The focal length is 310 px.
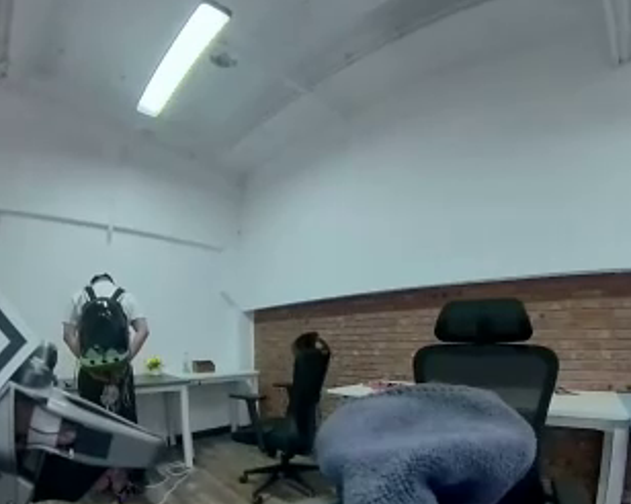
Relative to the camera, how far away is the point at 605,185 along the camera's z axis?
1.267 meters

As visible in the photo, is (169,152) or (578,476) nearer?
(578,476)

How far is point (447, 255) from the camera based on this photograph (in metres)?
1.877

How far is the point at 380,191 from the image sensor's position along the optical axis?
7.898 feet

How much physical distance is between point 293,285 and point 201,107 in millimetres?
1912

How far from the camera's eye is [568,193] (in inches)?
55.54

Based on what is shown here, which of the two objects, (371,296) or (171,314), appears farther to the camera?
(171,314)

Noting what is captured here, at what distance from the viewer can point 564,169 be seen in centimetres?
145.5

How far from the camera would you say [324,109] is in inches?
108.72

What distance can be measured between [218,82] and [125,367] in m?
2.352

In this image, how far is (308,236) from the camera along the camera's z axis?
9.545 ft

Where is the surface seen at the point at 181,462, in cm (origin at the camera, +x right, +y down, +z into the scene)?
(-125.7, 168.4, 225.5)

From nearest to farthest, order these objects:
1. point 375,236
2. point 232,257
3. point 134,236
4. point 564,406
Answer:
point 564,406 < point 375,236 < point 134,236 < point 232,257

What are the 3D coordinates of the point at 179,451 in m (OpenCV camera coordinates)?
(-1.393, 1.761, 2.519)

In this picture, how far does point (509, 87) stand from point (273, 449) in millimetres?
2815

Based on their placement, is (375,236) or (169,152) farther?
(169,152)

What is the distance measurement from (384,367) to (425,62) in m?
2.335

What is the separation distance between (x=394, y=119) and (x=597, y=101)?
1456 mm

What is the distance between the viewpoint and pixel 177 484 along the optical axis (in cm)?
183.0

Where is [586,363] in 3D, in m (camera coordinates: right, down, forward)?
(1.437, 0.513, 1.179)

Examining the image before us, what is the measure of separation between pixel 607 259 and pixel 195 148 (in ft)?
12.484

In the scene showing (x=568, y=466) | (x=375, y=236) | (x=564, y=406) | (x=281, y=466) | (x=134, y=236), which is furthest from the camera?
(x=134, y=236)

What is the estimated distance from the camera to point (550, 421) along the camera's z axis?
0.844 meters
